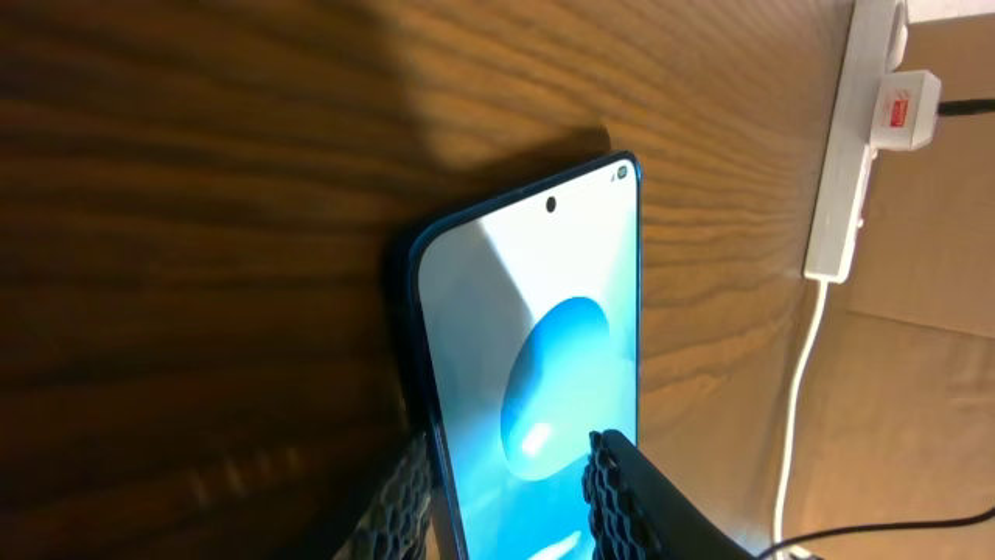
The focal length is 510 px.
The phone sits 0.035 m from the gripper's fingertips.
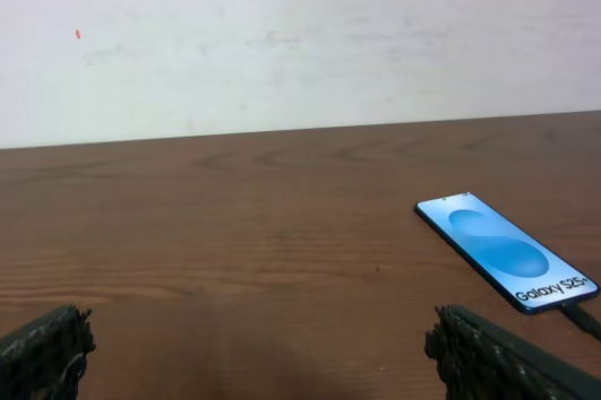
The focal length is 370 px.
The phone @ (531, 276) sits 0.321 m from the gripper's fingertips.
